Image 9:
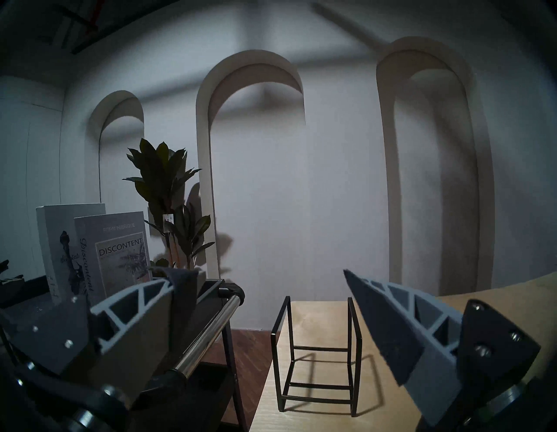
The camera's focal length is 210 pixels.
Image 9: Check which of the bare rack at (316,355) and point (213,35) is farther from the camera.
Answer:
point (213,35)
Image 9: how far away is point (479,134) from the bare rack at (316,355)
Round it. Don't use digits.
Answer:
six feet
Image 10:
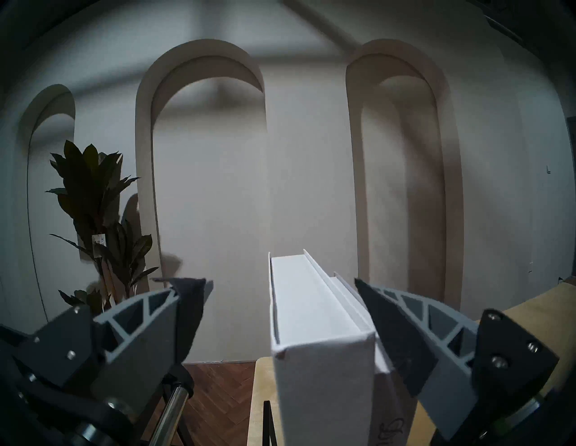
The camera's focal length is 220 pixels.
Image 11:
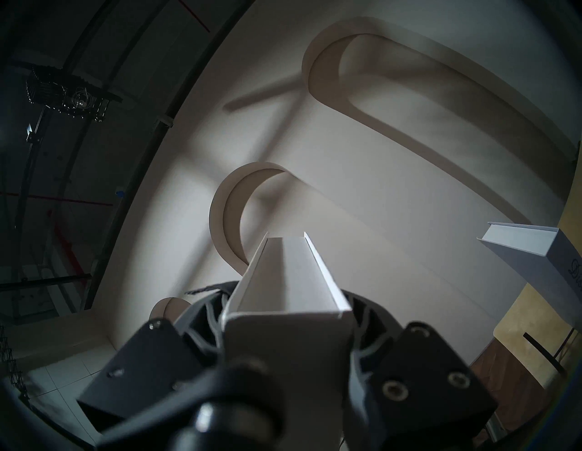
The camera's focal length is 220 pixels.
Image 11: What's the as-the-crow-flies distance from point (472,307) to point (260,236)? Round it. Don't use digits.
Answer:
five feet
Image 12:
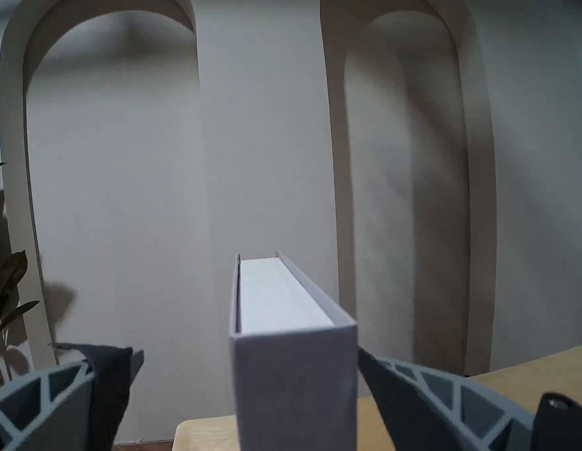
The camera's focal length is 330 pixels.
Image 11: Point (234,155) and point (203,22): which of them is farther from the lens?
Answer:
point (203,22)
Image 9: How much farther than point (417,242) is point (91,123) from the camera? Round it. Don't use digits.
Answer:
one foot
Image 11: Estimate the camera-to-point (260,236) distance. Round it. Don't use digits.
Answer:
six feet
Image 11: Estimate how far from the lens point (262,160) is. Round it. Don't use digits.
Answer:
five feet
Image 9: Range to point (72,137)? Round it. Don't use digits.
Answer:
six feet
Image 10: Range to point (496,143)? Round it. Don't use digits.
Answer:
four feet
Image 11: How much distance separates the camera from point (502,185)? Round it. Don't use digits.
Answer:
four feet
